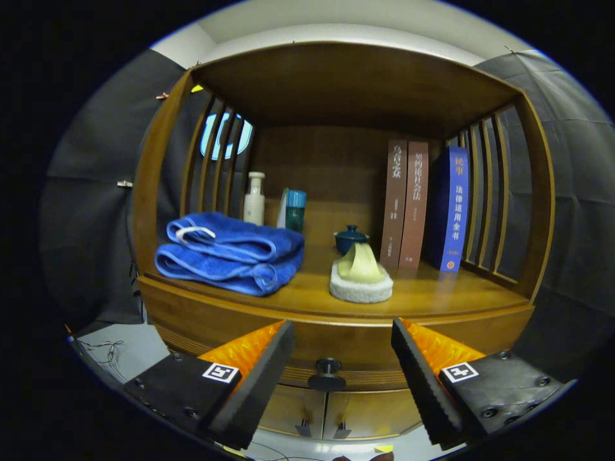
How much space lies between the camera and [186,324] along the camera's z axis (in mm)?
196

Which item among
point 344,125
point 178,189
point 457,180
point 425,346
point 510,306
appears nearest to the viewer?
point 425,346

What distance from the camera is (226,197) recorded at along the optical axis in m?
0.45

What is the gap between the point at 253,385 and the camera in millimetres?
61

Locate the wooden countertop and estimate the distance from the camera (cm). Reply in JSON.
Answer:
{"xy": [442, 294], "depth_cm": 21.0}

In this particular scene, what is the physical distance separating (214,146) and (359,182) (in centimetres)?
34.4

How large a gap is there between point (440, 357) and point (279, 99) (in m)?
0.49

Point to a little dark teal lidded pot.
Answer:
(350,239)

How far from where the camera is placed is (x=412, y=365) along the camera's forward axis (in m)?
0.07

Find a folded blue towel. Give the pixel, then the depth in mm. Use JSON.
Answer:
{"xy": [230, 253], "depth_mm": 225}

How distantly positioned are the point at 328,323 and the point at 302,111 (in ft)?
1.54

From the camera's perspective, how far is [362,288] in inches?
7.84

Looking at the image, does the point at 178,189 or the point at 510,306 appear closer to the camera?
the point at 510,306

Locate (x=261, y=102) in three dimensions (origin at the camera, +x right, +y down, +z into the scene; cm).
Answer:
(-11.4, -31.1, 36.2)

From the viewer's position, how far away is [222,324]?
0.18 meters

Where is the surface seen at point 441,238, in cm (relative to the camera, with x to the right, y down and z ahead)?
(24.1, 1.5, 32.7)

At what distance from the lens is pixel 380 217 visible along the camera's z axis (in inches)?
19.30

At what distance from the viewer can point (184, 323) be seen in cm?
19.6

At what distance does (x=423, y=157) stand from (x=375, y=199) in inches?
7.46

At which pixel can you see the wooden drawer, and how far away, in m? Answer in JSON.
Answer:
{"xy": [339, 342], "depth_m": 0.163}

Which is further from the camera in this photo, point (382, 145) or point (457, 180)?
point (382, 145)
